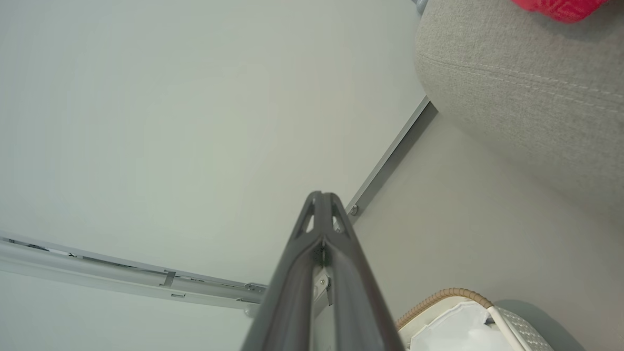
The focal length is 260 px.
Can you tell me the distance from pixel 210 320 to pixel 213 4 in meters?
0.763

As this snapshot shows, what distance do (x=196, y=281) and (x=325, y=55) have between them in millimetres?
763

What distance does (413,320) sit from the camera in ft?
1.304

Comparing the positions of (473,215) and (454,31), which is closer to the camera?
(454,31)

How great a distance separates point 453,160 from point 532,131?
1.418 feet

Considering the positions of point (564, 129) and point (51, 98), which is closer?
point (564, 129)

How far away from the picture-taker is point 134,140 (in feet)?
1.910

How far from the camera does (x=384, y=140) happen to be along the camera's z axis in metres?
0.695

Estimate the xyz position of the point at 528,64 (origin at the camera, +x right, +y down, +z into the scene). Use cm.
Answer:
(15.8, -8.1, 18.1)

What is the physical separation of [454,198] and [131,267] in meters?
0.894

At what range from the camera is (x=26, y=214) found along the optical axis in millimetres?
619

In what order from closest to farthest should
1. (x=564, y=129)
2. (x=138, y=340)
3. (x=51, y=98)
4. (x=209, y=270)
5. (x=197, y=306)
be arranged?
(x=564, y=129)
(x=51, y=98)
(x=138, y=340)
(x=197, y=306)
(x=209, y=270)

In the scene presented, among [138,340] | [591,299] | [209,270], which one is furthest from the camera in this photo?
[209,270]

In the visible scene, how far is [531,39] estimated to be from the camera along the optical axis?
6.99 inches

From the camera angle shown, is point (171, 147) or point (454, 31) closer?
point (454, 31)

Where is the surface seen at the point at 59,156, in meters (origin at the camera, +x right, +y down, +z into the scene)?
(-0.569, -0.043, 0.564)

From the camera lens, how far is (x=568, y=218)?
376mm

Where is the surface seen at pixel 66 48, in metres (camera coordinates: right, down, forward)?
(-0.462, -0.239, 0.467)

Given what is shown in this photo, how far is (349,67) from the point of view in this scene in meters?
0.584

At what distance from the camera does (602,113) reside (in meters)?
0.142

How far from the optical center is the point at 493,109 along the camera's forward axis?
23.0 centimetres

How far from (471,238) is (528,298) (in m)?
0.136

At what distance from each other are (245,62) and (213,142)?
7.89 inches
